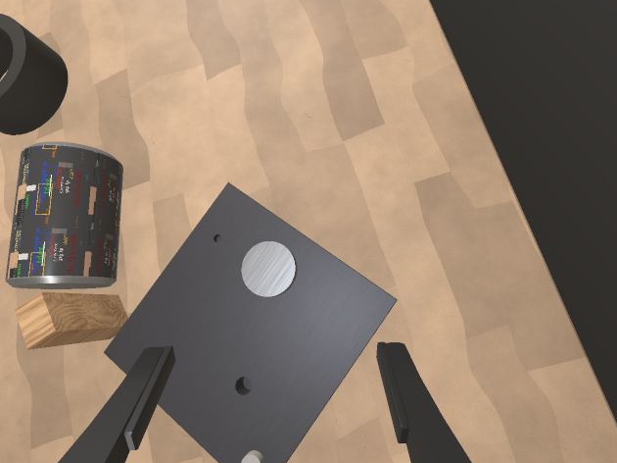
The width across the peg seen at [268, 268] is 4 centimetres.
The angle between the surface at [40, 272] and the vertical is 70 degrees.
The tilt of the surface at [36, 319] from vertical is 90 degrees.
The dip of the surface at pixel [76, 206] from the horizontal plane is 49 degrees.
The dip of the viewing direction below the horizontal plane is 75 degrees.
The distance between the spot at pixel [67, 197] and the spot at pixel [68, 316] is 9 centimetres.
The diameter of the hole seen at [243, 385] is 1 centimetre.
